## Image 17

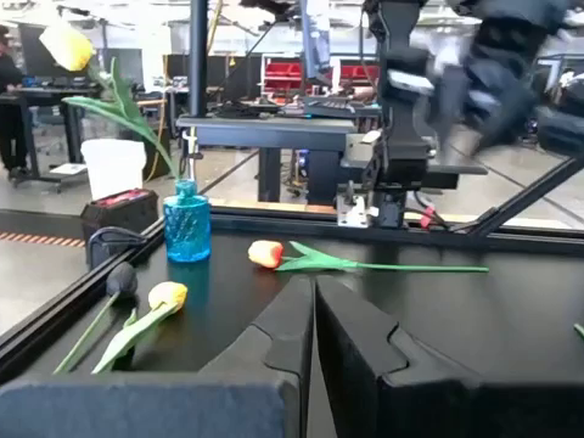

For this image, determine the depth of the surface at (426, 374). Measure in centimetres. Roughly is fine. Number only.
6
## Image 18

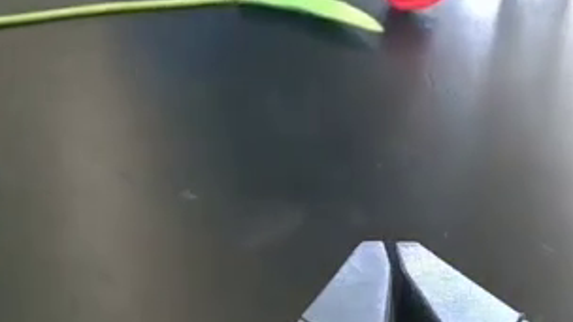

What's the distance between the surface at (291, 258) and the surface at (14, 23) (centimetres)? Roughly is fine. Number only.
23
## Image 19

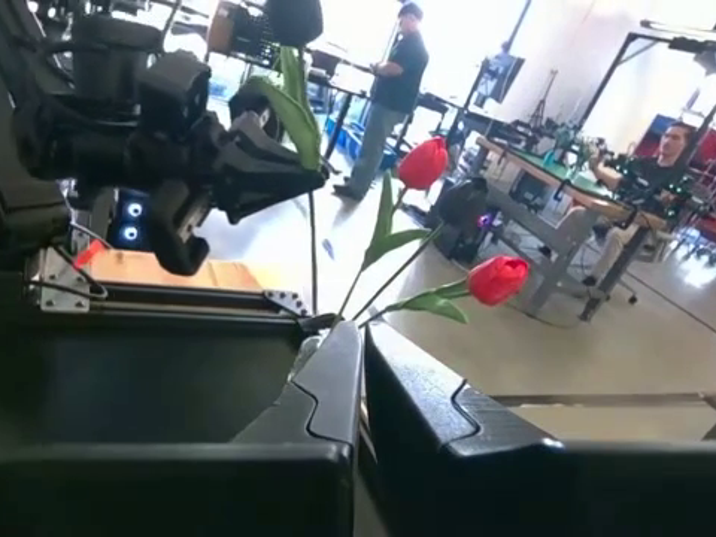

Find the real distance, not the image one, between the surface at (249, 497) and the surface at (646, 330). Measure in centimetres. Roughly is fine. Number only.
432
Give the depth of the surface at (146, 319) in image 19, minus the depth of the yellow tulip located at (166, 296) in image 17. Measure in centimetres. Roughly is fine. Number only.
18
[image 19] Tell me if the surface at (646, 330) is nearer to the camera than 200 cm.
No
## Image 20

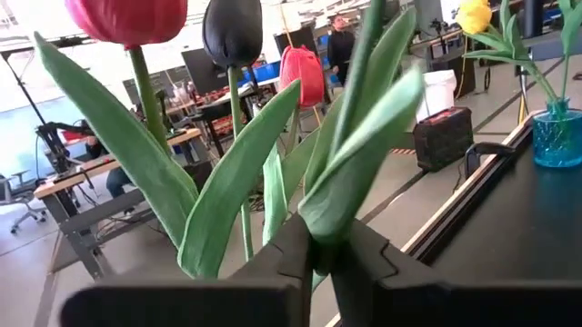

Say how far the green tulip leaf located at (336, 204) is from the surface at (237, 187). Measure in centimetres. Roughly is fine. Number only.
6
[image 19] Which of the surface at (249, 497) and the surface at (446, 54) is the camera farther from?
surface at (446, 54)
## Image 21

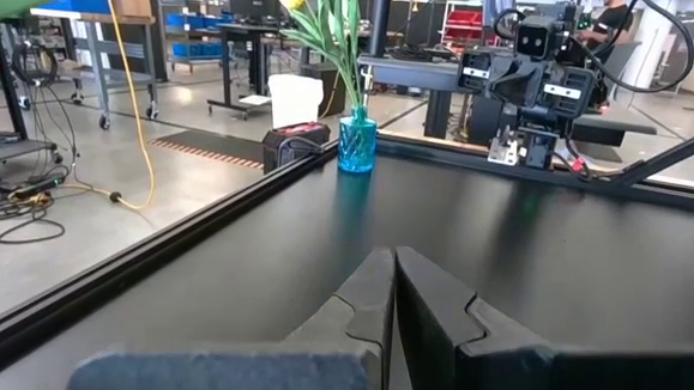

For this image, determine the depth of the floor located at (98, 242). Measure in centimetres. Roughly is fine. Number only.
192
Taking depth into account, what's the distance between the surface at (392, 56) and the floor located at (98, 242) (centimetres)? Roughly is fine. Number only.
168
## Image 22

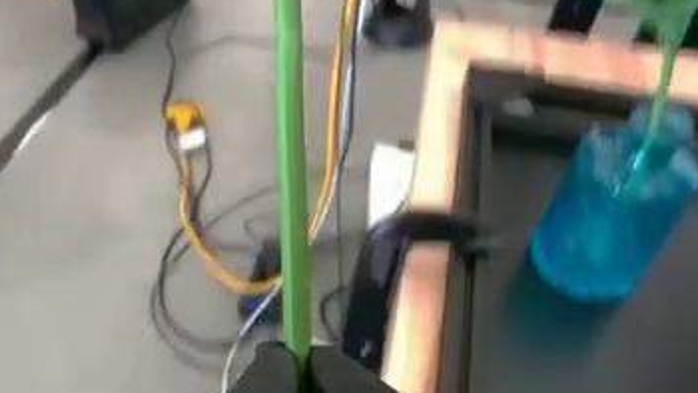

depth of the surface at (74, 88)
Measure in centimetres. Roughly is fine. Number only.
192
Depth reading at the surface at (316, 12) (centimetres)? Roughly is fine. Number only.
230
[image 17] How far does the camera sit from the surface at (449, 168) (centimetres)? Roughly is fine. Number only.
98
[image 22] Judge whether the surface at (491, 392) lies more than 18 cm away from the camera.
Yes
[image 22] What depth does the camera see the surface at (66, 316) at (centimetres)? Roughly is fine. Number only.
132
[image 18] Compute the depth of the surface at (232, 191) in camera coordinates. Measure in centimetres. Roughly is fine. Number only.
32
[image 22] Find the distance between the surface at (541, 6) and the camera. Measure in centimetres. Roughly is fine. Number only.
256
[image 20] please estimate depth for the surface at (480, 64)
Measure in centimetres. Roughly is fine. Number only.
449
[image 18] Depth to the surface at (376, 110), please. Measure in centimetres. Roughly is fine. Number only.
37
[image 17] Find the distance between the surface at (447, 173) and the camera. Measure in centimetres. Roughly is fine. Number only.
99
